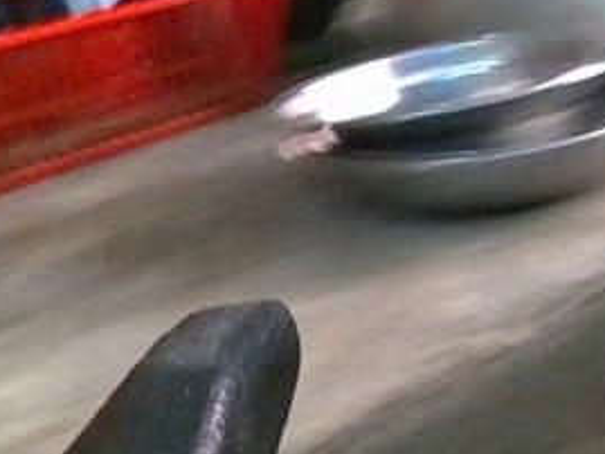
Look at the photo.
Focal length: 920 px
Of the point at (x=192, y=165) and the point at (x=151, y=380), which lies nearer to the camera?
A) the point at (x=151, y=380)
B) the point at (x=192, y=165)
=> A) the point at (x=151, y=380)
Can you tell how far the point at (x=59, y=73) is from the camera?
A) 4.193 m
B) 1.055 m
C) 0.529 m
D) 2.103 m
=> C) 0.529 m
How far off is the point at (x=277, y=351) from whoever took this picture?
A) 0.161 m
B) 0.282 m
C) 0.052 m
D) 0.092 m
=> D) 0.092 m
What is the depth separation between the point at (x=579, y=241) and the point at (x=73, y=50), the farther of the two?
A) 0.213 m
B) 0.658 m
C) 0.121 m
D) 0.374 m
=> A) 0.213 m
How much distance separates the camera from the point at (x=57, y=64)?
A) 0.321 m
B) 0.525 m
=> B) 0.525 m
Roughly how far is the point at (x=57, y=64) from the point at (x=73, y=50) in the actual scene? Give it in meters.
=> 0.012 m.
